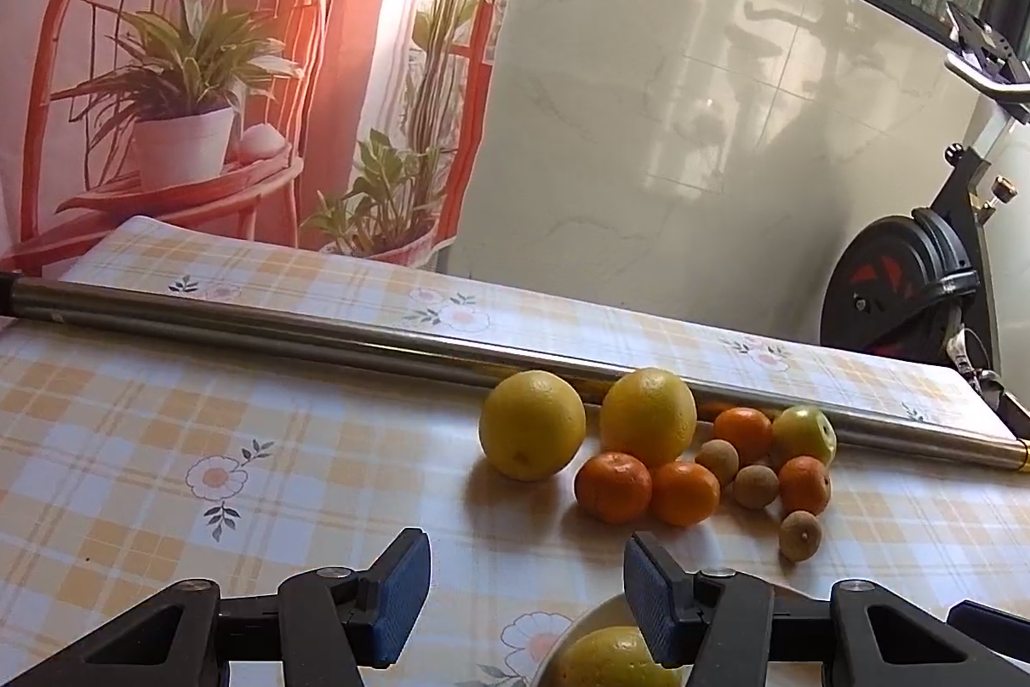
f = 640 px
The 3D distance between the yellow citrus fruit near (533,422) and the exercise bike near (911,292) comes to 46.8 inches.
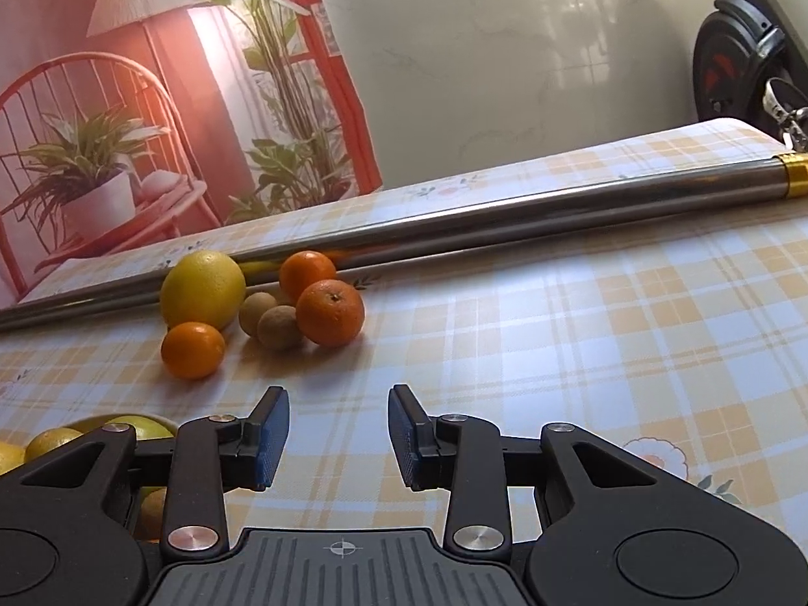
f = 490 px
The 3D distance between the lemon near (205,287) and the orange near (328,310) comes to 3.8 inches.
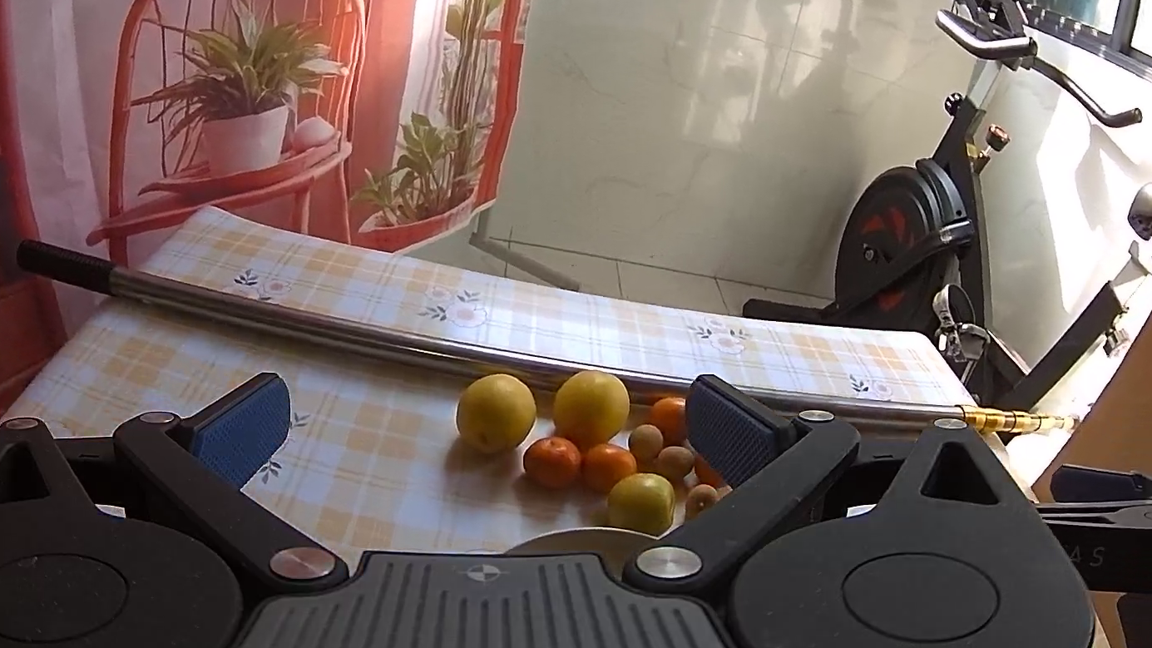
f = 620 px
The 3D distance between the yellow-green fruit near (494,416) and the yellow citrus fruit near (590,408) comes to 2.9 inches.
